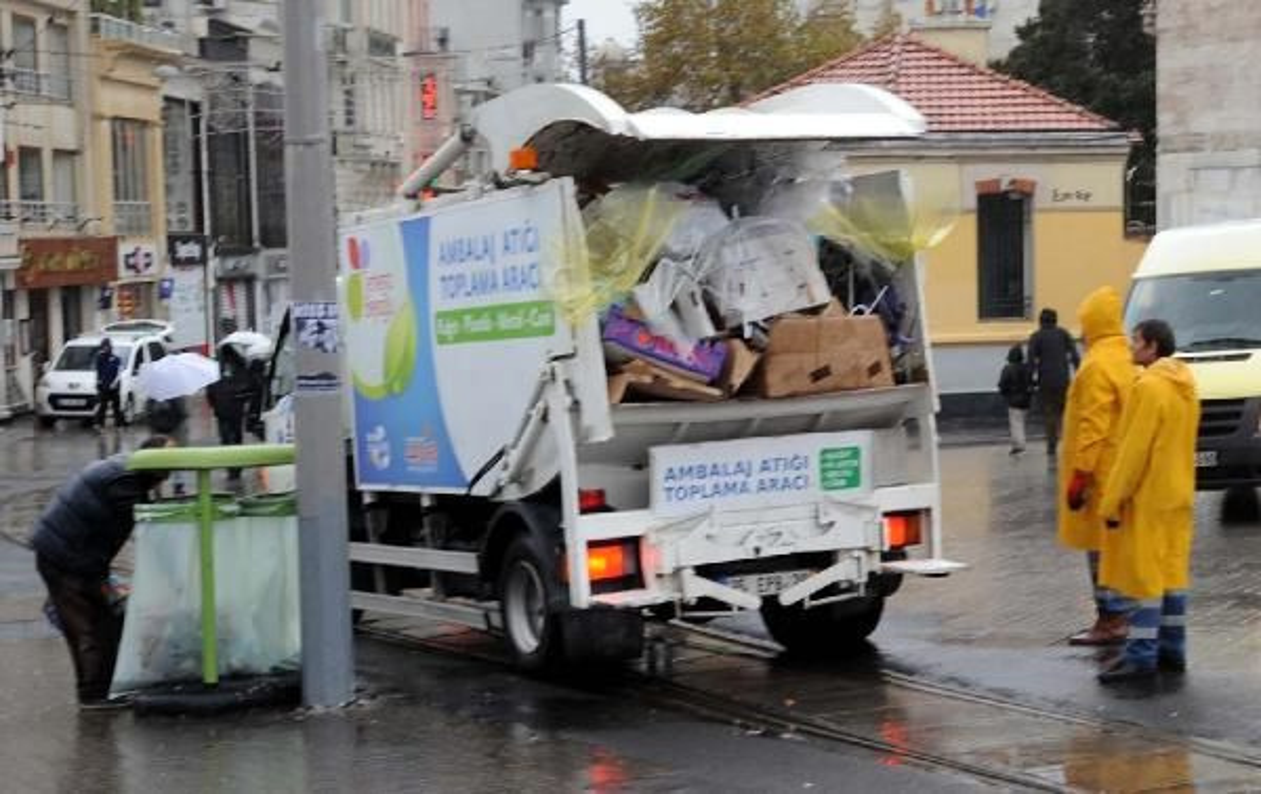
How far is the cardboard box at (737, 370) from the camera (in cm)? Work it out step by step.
Edge pixels: (740, 338), (732, 396)
Physical size ≈ 29.6 cm
Size in pixels = √((740 − 732)² + (396 − 338)²) = 59 px
Focal length ≈ 2070 px
Distance = focal length × physical size ÷ size in pixels = 2070 × 29.6 ÷ 59 = 1038.5 cm
